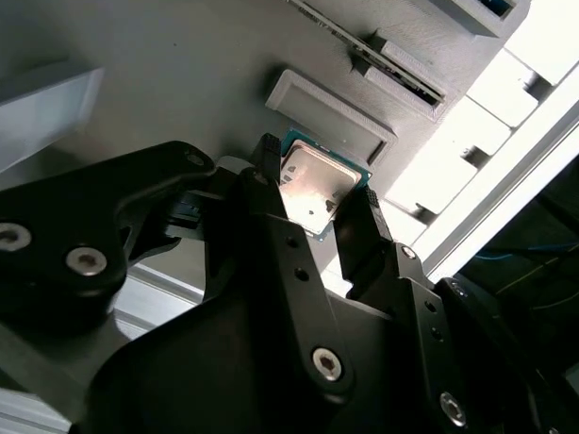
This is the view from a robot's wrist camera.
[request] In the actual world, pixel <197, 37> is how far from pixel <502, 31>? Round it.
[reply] 12 centimeters
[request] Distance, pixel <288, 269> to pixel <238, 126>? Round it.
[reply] 11 centimeters
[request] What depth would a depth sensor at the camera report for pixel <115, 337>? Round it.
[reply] 7 centimeters
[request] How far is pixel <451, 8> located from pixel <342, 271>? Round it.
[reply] 11 centimeters
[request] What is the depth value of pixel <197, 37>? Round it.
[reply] 15 centimeters
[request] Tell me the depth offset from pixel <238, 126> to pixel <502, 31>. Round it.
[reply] -4 centimeters
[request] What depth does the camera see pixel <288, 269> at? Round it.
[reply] 8 centimeters
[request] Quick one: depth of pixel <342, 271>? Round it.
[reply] 14 centimeters
